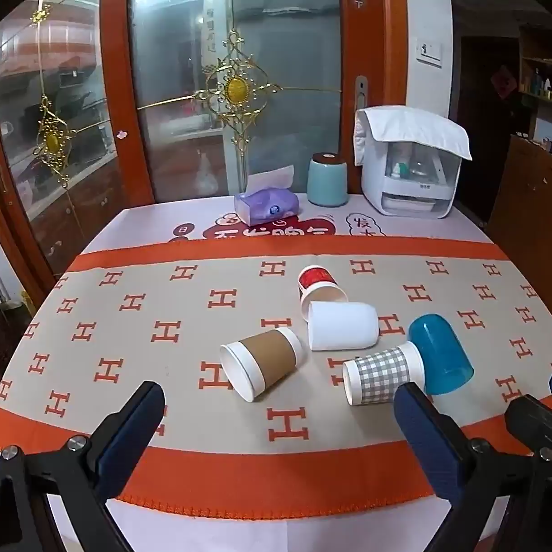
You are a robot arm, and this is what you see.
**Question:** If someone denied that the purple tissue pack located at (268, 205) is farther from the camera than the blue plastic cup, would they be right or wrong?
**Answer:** Wrong.

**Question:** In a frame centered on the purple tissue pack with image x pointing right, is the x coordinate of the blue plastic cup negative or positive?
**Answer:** Positive.

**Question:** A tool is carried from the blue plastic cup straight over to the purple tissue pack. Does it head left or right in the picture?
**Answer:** Left.

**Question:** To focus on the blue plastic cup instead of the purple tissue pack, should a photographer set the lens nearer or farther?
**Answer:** Nearer.

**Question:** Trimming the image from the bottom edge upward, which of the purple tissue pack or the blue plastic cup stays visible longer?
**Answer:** The purple tissue pack.

